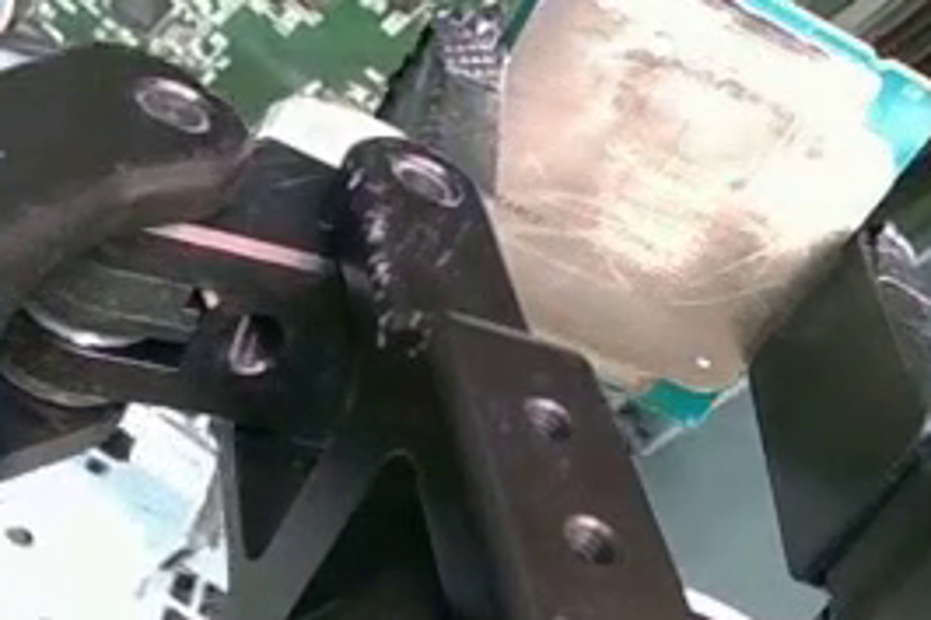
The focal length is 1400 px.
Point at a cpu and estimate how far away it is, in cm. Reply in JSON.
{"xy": [684, 148], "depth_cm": 14.2}
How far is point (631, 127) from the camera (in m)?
0.141
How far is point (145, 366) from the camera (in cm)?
10.3
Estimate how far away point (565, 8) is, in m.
0.136
